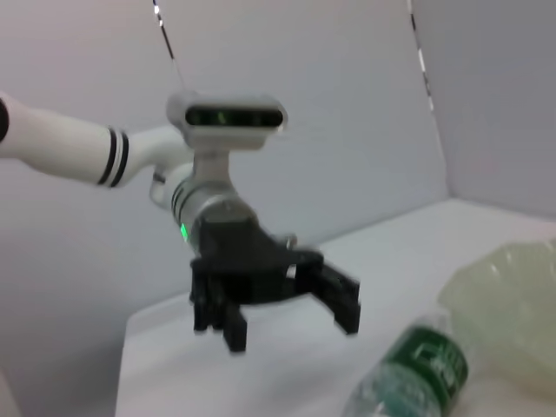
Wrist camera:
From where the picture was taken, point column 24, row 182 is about 31.2 inches away.
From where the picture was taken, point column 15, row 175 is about 31.0 inches away.
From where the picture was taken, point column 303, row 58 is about 34.0 inches away.
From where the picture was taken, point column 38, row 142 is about 17.4 inches away.
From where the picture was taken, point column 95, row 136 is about 18.7 inches away.
